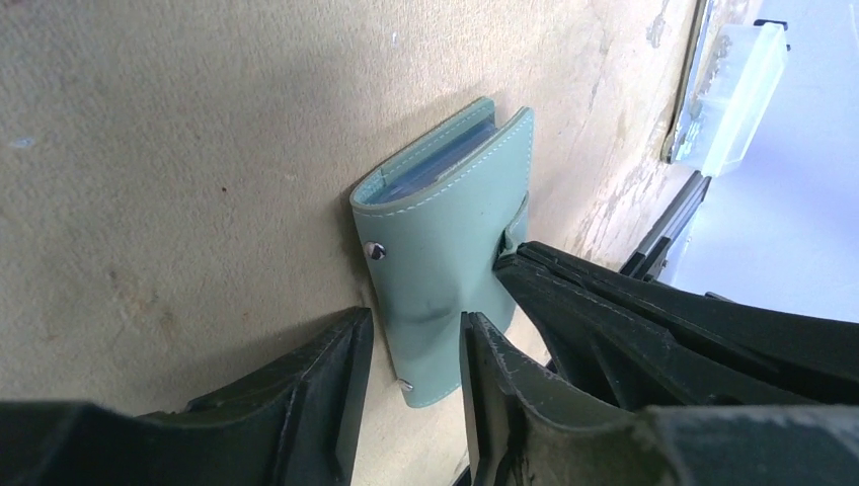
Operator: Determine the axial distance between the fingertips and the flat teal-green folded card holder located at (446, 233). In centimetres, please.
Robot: 1.0 centimetres.
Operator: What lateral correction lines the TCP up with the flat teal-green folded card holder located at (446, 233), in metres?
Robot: 0.011 metres right.
